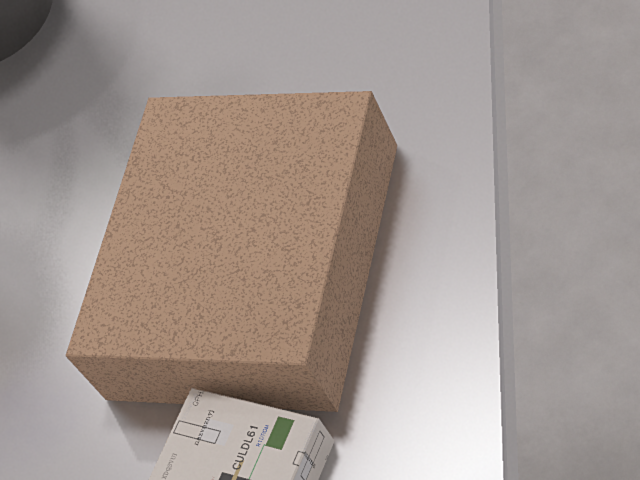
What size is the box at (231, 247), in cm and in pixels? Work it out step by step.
True size ≈ 17.3 cm
Edges: (200, 389), (266, 94)
Size in pixels = √((266 - 200)² + (389 - 94)²) = 302 px
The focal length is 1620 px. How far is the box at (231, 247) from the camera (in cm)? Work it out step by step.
Depth = focal length · true size / size in pixels = 1620 · 17.3 / 302 = 92.8 cm
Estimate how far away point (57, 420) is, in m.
0.896
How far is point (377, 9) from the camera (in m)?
0.988
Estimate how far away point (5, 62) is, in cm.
106.9
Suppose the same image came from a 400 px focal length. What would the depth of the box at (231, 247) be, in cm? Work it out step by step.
Depth = focal length · true size / size in pixels = 400 · 17.3 / 302 = 22.9 cm
